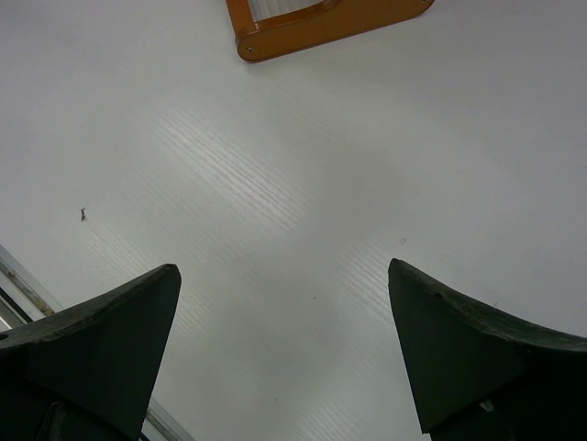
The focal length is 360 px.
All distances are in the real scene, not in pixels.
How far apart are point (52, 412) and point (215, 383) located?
24.8cm

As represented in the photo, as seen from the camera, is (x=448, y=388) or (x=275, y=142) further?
(x=275, y=142)

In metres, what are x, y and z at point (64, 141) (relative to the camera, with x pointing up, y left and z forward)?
(0.079, 0.224, 0.348)

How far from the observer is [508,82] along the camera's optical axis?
1.090 feet

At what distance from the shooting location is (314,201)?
1.059ft

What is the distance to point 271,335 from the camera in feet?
0.998

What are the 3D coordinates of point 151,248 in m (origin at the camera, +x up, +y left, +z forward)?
(-0.023, 0.129, 0.324)

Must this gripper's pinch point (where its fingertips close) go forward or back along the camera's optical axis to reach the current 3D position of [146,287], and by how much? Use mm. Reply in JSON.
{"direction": "back", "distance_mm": 33}

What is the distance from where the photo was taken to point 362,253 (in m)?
0.312

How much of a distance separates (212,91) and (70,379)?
31.7 centimetres

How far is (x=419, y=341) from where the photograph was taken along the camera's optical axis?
4.38 inches

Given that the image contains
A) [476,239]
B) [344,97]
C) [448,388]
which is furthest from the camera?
[344,97]

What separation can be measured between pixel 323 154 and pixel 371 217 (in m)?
0.072

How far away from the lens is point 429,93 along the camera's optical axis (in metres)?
0.335

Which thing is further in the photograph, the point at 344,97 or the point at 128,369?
the point at 344,97

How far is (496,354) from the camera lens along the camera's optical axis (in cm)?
6.9

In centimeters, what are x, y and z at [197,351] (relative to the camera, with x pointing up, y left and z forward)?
(-10.8, 8.3, 30.5)

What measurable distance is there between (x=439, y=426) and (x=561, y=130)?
0.330 metres

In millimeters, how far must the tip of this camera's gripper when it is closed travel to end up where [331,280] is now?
167

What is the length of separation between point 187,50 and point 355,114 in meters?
0.179

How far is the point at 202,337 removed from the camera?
30.7 cm

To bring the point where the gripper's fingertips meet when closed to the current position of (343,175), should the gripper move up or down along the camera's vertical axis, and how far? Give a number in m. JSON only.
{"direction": "up", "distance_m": 0.061}

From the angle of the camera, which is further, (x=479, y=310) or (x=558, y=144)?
(x=558, y=144)

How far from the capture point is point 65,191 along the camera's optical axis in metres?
0.339

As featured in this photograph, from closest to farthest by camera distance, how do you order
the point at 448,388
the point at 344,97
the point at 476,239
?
the point at 448,388 < the point at 476,239 < the point at 344,97

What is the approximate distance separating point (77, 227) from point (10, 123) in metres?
0.133

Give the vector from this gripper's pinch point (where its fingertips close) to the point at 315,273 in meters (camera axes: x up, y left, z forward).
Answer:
(-0.024, -0.023, 0.162)
